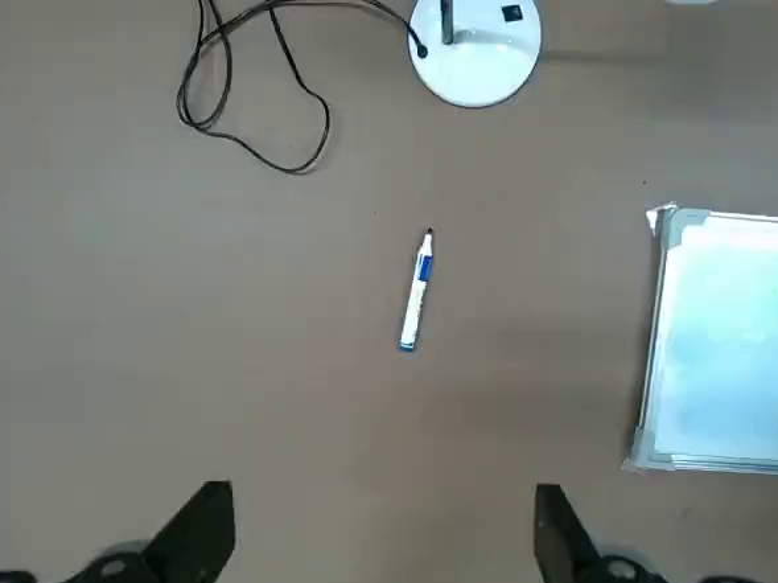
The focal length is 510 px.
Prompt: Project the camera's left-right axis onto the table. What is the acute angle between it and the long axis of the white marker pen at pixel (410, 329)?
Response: about 78 degrees

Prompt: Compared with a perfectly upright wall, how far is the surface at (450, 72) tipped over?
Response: about 83 degrees

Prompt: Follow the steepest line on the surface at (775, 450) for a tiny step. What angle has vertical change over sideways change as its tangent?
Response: about 1 degree

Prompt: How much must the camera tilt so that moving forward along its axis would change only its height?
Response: about 3 degrees

